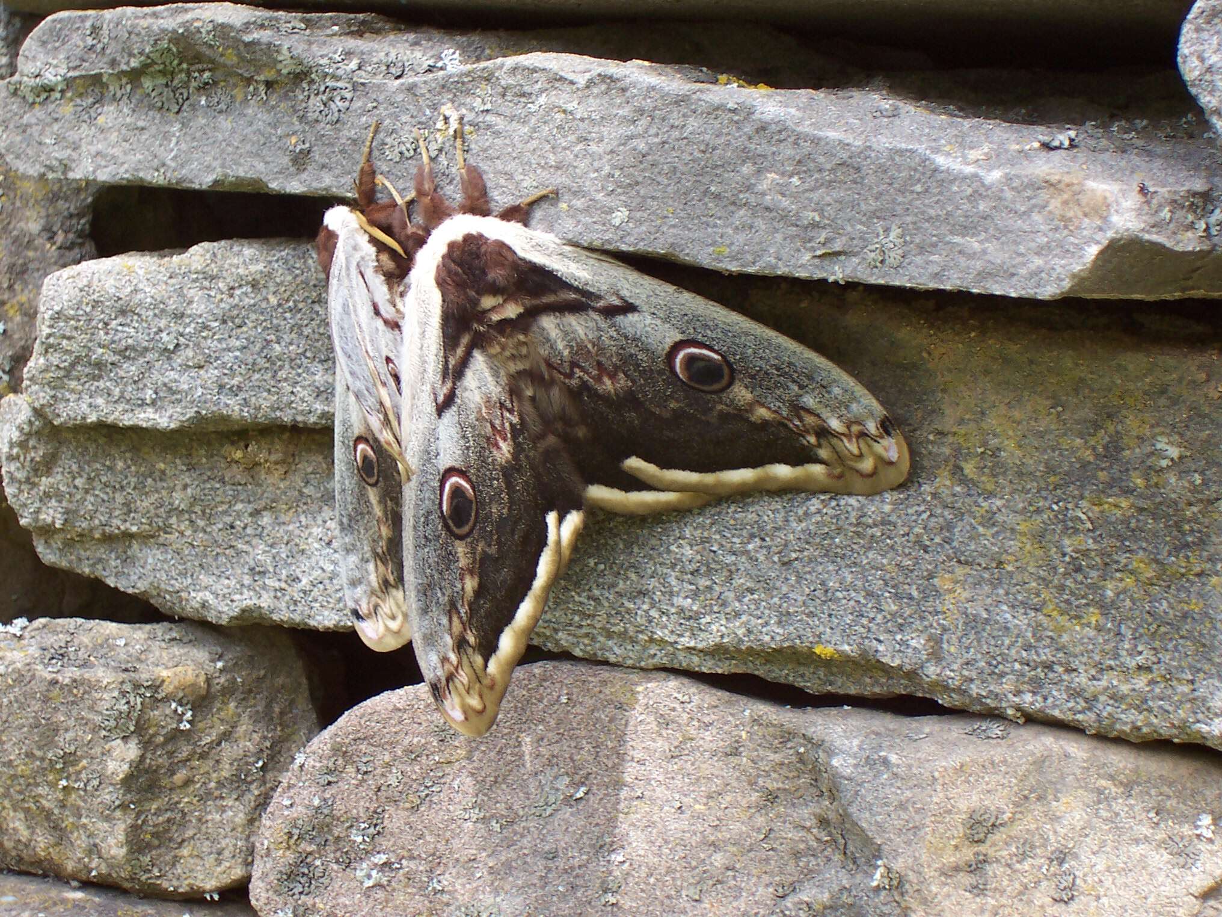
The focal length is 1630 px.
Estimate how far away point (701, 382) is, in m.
0.21
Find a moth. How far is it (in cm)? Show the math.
Position in the image: (539, 421)
Edge pixels: (338, 431), (876, 401)
Apparent span = √((876 - 338)² + (431 - 401)²) = 539 px
True span ≈ 6.9 cm
Distance = focal length × true span / apparent span = 1630 × 6.9 / 539 = 20.9 cm
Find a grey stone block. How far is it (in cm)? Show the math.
Position in the image: (187, 339)
Edge pixels: (35, 351), (326, 331)
Apparent span = √((326 - 35)² + (351 - 331)²) = 292 px
True span ≈ 4.2 cm
Distance = focal length × true span / apparent span = 1630 × 4.2 / 292 = 23.4 cm
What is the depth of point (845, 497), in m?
0.21
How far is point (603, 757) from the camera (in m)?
0.23
